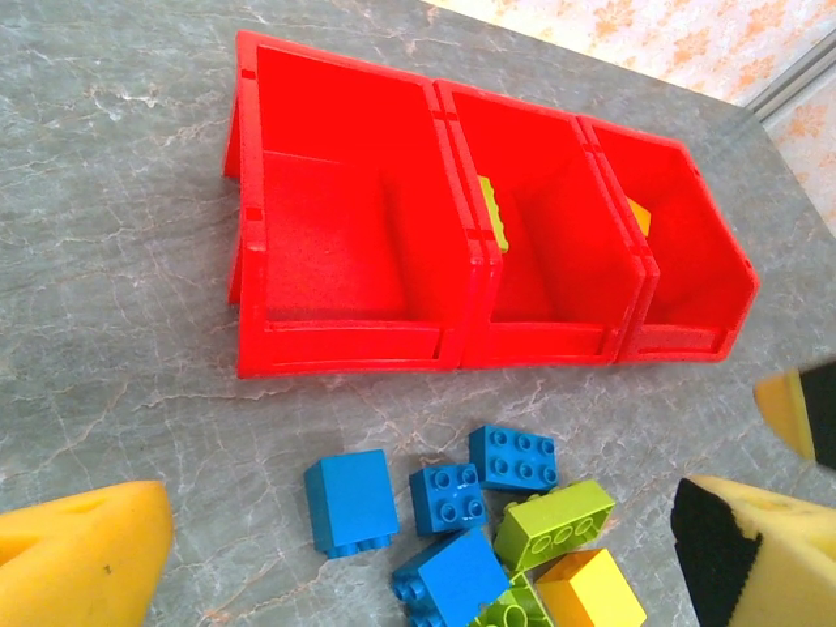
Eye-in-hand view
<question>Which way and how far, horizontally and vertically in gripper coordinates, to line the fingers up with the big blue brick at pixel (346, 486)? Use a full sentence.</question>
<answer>To line the gripper up with the big blue brick at pixel (346, 486) in its own frame, it should move 3.3 centimeters to the left and 10.1 centimeters down.</answer>
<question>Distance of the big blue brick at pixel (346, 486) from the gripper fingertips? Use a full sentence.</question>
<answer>The distance from the fingertips to the big blue brick at pixel (346, 486) is 15.1 centimeters.</answer>
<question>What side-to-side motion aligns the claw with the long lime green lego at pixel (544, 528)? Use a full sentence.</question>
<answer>Lining my fingers up with the long lime green lego at pixel (544, 528) takes a sideways move of 6.4 centimeters to the right.</answer>
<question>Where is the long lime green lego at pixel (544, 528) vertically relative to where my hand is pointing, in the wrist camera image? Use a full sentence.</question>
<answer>In the eye-in-hand camera, the up/down gap between the gripper's aim and the long lime green lego at pixel (544, 528) is 13.9 centimeters down.</answer>
